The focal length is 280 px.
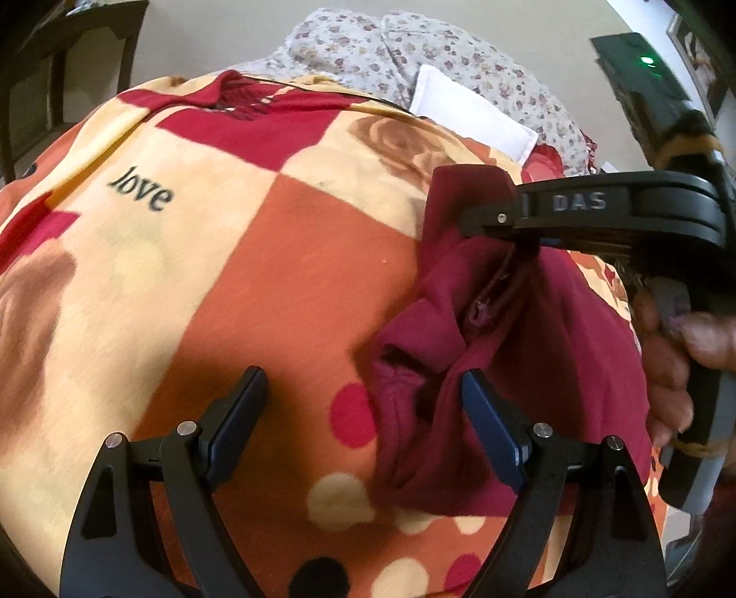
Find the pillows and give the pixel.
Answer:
[414,51]

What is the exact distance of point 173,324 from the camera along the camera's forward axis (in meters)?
0.103

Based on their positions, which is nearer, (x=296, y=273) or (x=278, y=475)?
(x=278, y=475)

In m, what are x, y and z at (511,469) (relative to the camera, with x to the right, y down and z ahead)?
(0.042, 0.048, 0.062)

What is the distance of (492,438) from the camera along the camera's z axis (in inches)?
3.04

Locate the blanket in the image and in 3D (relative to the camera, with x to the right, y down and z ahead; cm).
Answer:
(257, 285), at (-5.2, -0.7, 13.3)

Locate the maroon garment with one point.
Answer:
[543, 368]

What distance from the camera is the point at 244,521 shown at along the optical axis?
0.078m

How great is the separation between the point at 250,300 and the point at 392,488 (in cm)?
11.1

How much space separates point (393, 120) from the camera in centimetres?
28.3

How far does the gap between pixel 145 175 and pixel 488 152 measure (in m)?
0.523

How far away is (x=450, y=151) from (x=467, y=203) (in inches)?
8.62

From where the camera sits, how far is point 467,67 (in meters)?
0.575

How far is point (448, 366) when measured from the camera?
0.125m

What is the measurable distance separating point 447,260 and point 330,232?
0.069 meters

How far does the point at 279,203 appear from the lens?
15.6 cm

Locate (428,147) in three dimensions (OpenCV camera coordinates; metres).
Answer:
(0.075, -0.180, 0.292)

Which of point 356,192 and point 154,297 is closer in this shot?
point 154,297

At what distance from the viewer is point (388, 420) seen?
0.125m

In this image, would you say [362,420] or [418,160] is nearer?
[362,420]
